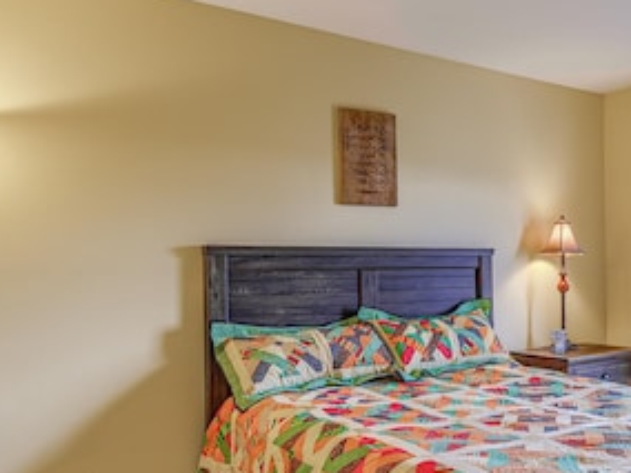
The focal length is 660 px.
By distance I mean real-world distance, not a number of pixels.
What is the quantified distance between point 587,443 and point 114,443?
1.89 m

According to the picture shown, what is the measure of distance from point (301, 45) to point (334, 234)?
93cm

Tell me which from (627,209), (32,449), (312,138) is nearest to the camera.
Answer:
(32,449)

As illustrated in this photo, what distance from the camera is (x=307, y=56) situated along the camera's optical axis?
330 cm

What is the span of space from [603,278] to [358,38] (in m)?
2.27

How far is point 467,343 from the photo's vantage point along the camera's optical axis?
10.3 ft

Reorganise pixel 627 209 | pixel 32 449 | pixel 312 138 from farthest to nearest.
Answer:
1. pixel 627 209
2. pixel 312 138
3. pixel 32 449

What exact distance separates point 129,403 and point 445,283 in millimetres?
1658

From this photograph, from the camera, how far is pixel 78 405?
109 inches

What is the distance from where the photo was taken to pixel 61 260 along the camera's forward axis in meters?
2.78

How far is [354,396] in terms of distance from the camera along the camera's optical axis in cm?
259

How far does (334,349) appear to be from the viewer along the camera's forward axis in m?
2.88

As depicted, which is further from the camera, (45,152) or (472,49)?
(472,49)

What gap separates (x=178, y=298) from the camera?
2964 mm

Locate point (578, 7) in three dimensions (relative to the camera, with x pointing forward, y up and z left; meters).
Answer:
(2.86, 1.05, -1.21)

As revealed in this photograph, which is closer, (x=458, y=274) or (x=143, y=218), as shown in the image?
(x=143, y=218)

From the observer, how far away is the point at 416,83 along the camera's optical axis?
359 centimetres

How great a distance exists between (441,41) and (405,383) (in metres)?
1.77

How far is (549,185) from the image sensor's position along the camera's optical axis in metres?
4.01

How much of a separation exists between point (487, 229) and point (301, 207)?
120 cm

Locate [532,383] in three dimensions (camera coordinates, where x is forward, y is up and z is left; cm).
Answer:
(271, -64, -94)

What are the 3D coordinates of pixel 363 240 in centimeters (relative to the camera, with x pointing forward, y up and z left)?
(338, -2, -26)
